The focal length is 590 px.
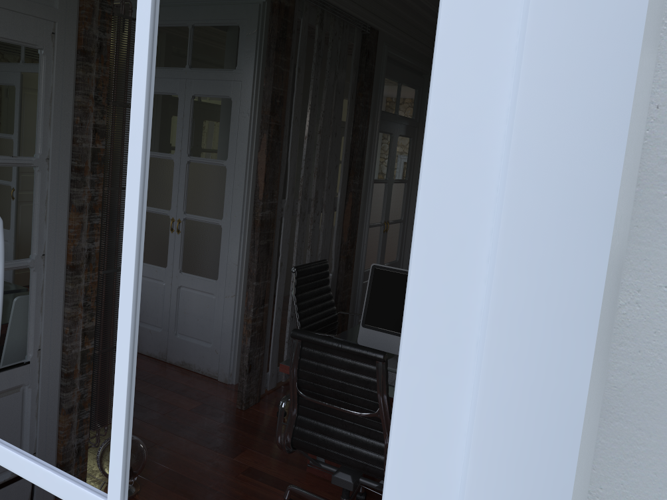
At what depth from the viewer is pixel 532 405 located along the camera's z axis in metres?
0.34

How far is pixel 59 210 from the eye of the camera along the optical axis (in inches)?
101

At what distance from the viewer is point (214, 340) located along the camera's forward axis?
4.38 m

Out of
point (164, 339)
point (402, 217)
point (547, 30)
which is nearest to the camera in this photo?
point (547, 30)

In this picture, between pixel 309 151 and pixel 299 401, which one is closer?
pixel 299 401

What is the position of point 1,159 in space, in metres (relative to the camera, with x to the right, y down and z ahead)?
(-1.31, -0.36, 2.31)

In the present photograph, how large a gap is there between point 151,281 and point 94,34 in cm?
246

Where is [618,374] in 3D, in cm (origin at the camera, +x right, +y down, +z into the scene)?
(21, 9, 44)

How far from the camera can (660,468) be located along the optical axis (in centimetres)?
43

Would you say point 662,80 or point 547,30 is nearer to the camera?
point 547,30

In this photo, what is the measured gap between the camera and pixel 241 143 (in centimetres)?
408

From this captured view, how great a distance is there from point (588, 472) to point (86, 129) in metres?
2.64

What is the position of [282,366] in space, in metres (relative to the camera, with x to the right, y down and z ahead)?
(-0.24, 0.56, 2.85)

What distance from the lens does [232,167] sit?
416 centimetres

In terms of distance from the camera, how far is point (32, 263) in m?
2.51

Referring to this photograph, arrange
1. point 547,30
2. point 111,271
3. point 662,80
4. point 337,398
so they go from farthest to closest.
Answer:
point 111,271
point 337,398
point 662,80
point 547,30

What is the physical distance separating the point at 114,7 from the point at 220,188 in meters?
2.34

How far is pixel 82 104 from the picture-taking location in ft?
8.37

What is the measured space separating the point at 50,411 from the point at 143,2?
267cm

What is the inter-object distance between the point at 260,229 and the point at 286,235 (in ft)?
1.29

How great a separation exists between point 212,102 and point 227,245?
1038 mm

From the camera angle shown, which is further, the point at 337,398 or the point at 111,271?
the point at 111,271

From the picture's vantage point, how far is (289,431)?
2631mm
